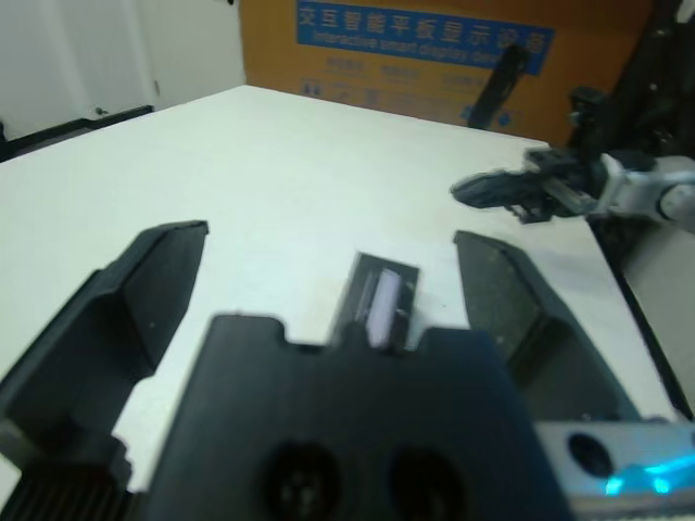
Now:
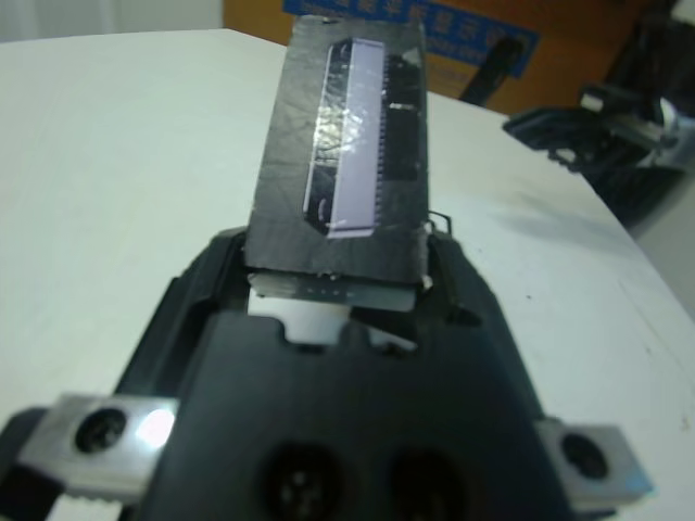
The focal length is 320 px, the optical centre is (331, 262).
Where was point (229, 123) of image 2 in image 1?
[243, 200]
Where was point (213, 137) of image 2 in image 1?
[229, 219]
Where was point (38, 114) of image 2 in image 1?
[98, 218]
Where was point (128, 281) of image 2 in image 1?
[170, 364]
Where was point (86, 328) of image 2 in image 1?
[145, 403]
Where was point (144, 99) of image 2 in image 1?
[176, 187]
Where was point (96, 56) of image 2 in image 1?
[136, 145]
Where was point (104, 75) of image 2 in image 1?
[144, 166]
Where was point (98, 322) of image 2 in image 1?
[152, 399]
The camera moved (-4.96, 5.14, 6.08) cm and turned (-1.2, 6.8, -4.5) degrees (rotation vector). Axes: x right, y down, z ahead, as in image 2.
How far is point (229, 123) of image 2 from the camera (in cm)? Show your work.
Same point in image 1: (243, 200)
Lens distortion: small
With the camera's turn undone = (243, 200) rotated by (1.2, -6.8, 4.5) degrees = (206, 182)
Shift in y = 182 - 123 = 59 px
Pixels from centre = 182 - 262 = -80 px
Depth = (focal length * move down - pixels from centre * move ahead) / shift = (320 * 5.14 - (-80) * 6.08) / 59 = (1644.8 - (-486.4)) / 59 = 2131.2 / 59 = 36.1 cm
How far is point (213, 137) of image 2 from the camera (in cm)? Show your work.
Same point in image 1: (229, 219)
Lens distortion: small
With the camera's turn undone = (229, 219) rotated by (1.2, -6.8, 4.5) degrees = (189, 200)
Shift in y = 200 - 137 = 63 px
Pixels from centre = 200 - 262 = -62 px
Depth = (focal length * move down - pixels from centre * move ahead) / shift = (320 * 5.14 - (-62) * 6.08) / 63 = (1644.8 - (-376.96)) / 63 = 2021.76 / 63 = 32.1 cm
